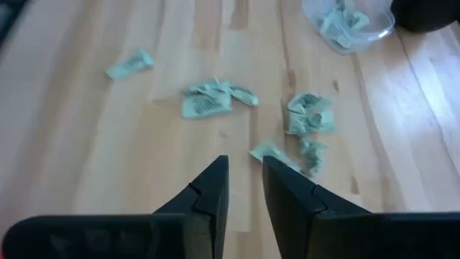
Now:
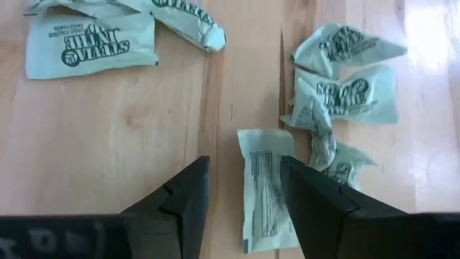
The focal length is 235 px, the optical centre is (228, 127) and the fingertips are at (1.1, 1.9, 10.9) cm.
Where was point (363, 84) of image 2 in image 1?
[319, 116]
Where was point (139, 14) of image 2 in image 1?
[225, 93]
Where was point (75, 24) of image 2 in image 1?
[201, 97]
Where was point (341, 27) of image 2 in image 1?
[307, 94]
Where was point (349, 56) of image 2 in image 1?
[312, 105]
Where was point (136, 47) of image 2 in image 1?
[224, 105]
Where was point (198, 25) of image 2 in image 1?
[248, 96]
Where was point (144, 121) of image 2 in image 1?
[227, 135]
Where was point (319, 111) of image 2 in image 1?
[300, 126]
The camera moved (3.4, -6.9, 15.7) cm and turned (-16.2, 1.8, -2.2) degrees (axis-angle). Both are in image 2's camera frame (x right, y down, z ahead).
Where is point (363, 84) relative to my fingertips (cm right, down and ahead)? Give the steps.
Same point in image 1: (319, 116)
Lens distortion: small
Corrected for the turn = (319, 116) rotated by (16.2, -1.8, 2.2) degrees = (317, 51)
Shift in x = 317 - 363 = -46 px
Pixels from centre = 317 - 228 = 89 px
Depth = (focal length * move right - pixels from centre * move ahead) / shift = (235 * 3.4 - 89 * 15.7) / (-46) = (799 - 1397.3) / (-46) = -598.3 / (-46) = 13.0 cm
Right of the camera = (x - centre x) * depth / focal length = (363 - 228) * 13.0 / 235 = 7.5 cm
Down from the camera = (y - centre y) * depth / focal length = (84 - 127) * 13.0 / 235 = -2.4 cm
From the fingertips = (right, down, depth) - fingertips = (7.5, -2.4, 13.0) - (1.1, 1.9, 10.9) = (6.4, -4.3, 2.1) cm
Is that point where the fingertips would close? no
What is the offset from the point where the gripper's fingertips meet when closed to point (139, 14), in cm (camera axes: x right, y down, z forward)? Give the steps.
Same point in image 1: (225, 93)
Lens distortion: small
Corrected for the turn = (225, 93) rotated by (16.2, -1.8, 2.2) degrees = (220, 20)
Shift in x = 220 - 139 = 81 px
Pixels from centre = 220 - 228 = -8 px
Depth = (focal length * move right - pixels from centre * move ahead) / shift = (235 * 3.4 - (-8) * 15.7) / 81 = (799 - (-125.6)) / 81 = 924.6 / 81 = 11.4 cm
Right of the camera = (x - centre x) * depth / focal length = (139 - 228) * 11.4 / 235 = -4.3 cm
Down from the camera = (y - centre y) * depth / focal length = (14 - 127) * 11.4 / 235 = -5.5 cm
From the fingertips = (right, down, depth) - fingertips = (-4.3, -5.5, 11.4) - (1.1, 1.9, 10.9) = (-5.4, -7.4, 0.5) cm
Is that point where the fingertips would close? no
